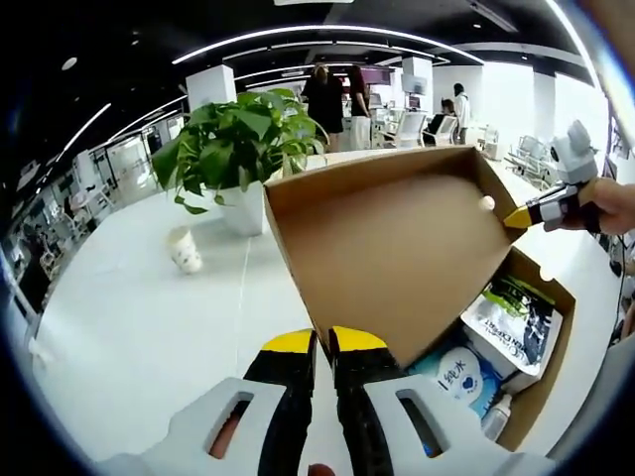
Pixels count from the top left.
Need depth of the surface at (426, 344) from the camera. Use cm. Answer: 14.7 centimetres or so.
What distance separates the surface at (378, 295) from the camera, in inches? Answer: Close to 6.4 inches.
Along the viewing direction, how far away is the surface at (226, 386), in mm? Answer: Maybe 54 millimetres.
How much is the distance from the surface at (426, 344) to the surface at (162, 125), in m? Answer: Close to 6.416 metres.
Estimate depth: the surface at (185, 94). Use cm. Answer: 355.2 centimetres, roughly.
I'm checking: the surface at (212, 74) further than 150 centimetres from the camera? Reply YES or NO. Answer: YES
